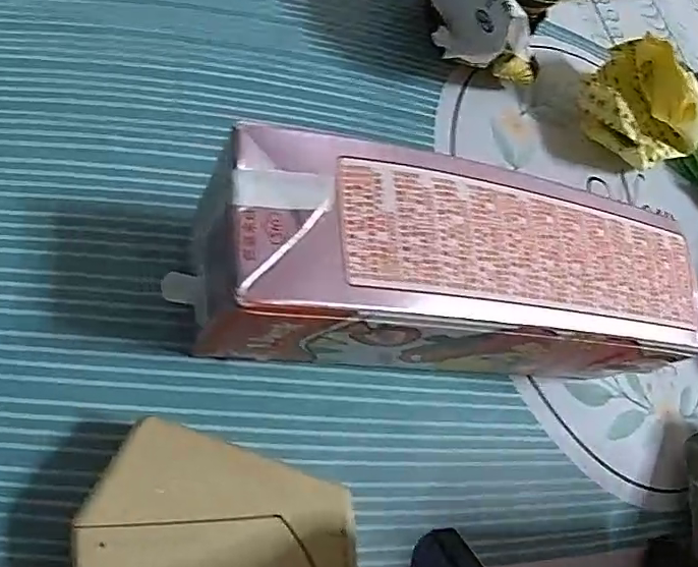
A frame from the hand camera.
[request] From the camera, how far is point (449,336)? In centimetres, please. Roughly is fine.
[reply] Point (449,336) sits about 13 cm away.
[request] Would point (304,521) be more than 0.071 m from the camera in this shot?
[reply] yep
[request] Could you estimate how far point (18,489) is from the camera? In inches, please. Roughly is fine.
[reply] The depth is 5 in.
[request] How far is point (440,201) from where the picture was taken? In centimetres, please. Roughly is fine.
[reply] Approximately 13 cm.
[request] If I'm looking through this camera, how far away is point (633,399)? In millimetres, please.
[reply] Estimated at 209 mm.
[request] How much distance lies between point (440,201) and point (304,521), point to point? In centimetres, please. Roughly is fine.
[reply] My estimate is 7 cm.
